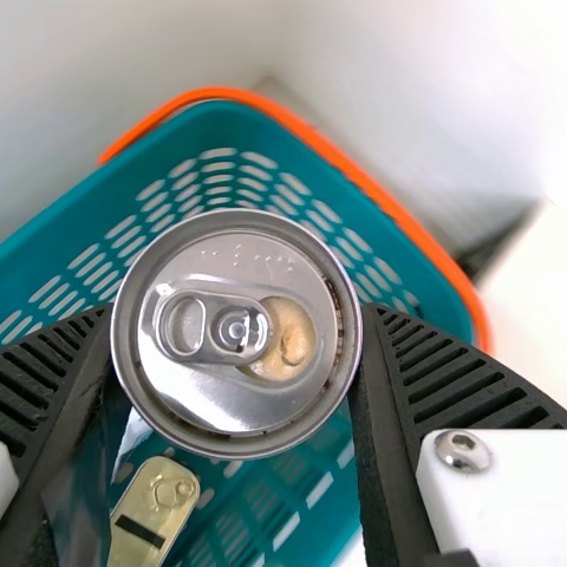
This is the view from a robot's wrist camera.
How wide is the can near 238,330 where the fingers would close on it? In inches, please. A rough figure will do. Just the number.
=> 2
